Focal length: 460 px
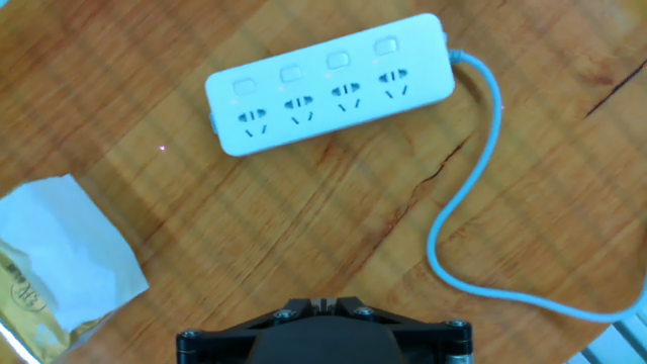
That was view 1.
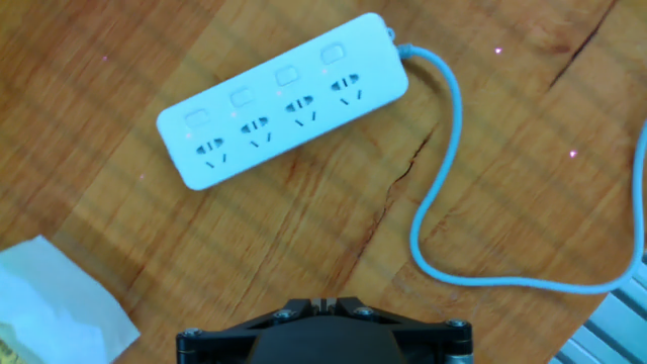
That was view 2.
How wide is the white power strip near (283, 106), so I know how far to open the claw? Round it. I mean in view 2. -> 7 cm
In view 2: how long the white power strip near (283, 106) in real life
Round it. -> 21 cm
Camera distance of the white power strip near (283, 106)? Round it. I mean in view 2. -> 39 cm
